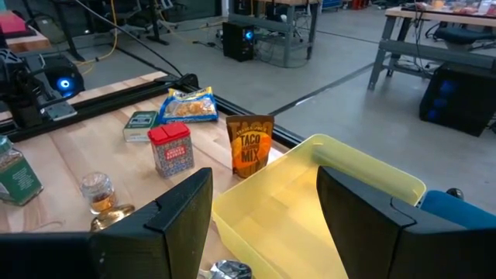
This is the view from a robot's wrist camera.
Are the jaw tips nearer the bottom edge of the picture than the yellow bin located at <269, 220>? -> no
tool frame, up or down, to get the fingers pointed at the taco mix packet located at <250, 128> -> down
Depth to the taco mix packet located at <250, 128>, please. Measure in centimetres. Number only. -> 40.8
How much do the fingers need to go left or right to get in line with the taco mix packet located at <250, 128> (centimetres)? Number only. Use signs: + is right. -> -0.4
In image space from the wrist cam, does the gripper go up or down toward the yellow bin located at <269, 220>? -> down
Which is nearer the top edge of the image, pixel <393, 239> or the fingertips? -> the fingertips
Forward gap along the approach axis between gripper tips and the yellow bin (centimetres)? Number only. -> 21.8
